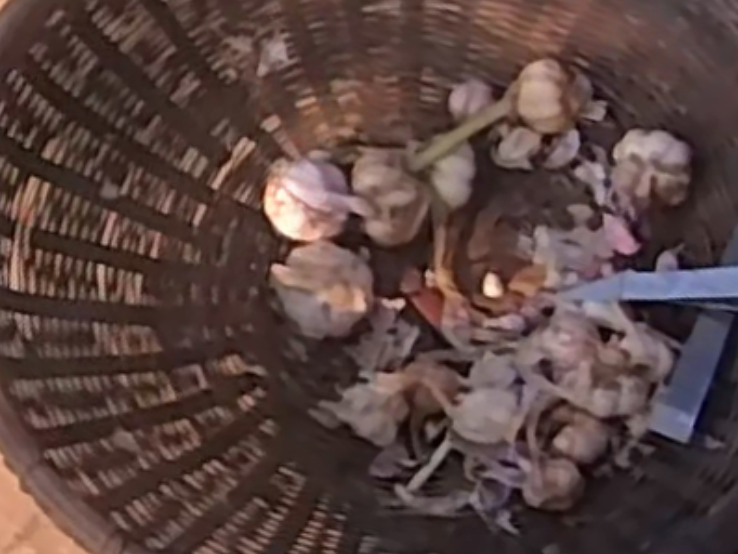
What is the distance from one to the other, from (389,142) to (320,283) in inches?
4.47

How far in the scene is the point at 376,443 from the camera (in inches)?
23.16

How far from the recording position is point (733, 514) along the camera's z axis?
46.4 centimetres

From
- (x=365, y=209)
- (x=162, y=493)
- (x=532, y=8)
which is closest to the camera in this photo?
(x=162, y=493)

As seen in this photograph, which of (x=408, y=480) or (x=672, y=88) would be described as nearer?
(x=408, y=480)

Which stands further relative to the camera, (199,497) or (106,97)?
(106,97)

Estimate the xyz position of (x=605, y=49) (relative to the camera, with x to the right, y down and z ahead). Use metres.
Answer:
(0.134, -0.129, 0.661)

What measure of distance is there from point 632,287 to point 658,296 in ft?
0.048

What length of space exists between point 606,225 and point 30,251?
1.001 feet

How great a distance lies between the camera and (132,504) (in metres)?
0.537

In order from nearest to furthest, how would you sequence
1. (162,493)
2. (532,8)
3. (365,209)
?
(162,493)
(365,209)
(532,8)

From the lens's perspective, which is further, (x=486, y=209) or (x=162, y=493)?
(x=486, y=209)

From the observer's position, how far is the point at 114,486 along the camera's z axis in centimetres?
53.8

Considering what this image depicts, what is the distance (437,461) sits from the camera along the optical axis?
58.4 cm

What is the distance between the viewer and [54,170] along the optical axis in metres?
0.619

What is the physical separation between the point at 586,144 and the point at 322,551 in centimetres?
27.3

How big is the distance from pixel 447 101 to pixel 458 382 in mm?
178

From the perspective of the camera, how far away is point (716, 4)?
0.618 m

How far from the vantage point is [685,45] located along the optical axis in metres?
0.635

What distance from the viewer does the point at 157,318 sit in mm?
619

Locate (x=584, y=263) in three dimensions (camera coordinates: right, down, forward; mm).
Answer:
(117, -8, 629)

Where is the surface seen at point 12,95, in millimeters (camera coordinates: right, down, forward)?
(-182, -92, 609)

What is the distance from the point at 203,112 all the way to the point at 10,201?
0.125 m
